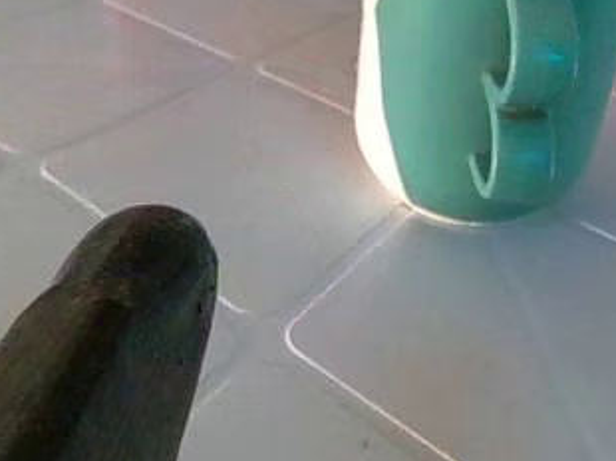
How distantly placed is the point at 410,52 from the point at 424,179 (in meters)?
0.04

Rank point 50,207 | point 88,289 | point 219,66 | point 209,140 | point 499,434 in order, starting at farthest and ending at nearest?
point 219,66, point 209,140, point 50,207, point 499,434, point 88,289

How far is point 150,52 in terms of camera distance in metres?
0.34

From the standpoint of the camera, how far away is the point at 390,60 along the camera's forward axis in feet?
0.73

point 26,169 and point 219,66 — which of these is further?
point 219,66

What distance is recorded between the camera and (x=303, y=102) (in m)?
0.31

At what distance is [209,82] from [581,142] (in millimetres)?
154

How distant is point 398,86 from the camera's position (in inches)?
8.72

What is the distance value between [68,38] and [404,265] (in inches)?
7.89

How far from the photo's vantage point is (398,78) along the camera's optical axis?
220 mm

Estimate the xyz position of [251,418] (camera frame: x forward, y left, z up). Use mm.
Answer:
(181, 12, -41)

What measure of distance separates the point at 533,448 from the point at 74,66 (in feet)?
0.78

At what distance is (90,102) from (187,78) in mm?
40

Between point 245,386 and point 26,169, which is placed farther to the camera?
point 26,169

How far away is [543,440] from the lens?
0.18 meters

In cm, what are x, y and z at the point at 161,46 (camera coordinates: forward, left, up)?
(35.0, 6.0, 7.8)

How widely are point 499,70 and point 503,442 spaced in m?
0.09

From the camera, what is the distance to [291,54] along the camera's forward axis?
34.7 centimetres

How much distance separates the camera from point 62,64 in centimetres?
33.1

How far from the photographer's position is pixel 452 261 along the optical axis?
0.23 meters

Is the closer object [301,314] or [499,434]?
[499,434]

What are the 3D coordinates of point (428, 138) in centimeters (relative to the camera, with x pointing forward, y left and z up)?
(21.9, -3.3, 2.6)

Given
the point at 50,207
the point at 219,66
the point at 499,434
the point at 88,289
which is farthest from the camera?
the point at 219,66
